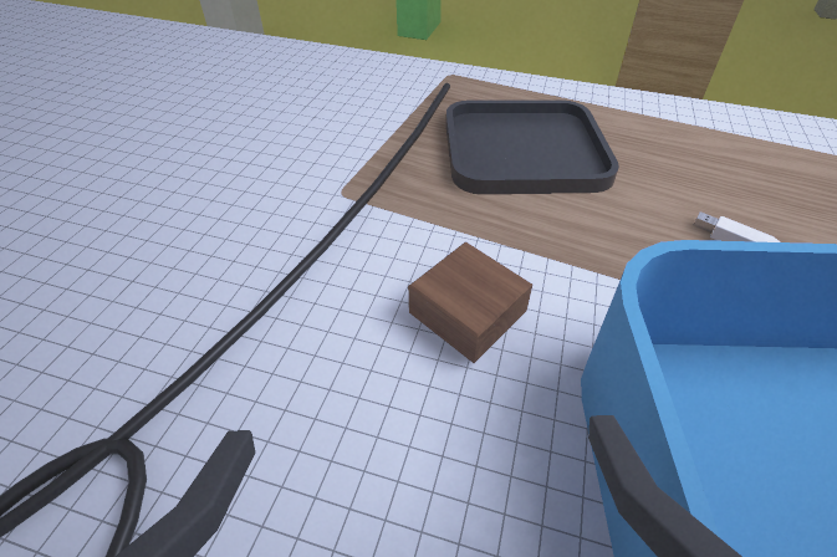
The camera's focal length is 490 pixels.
In the gripper's forward direction, the gap from the tips to the plug located at column 730, row 230 measures 0.17 m.
In the gripper's forward direction, the gap from the tips to the block located at column 469, row 300 measures 0.10 m.
In the gripper's forward direction, the gap from the tips to the tray located at column 527, row 148 measures 0.26 m.
In the gripper's forward direction, the gap from the tips to the point at column 372, row 364 measures 0.09 m.
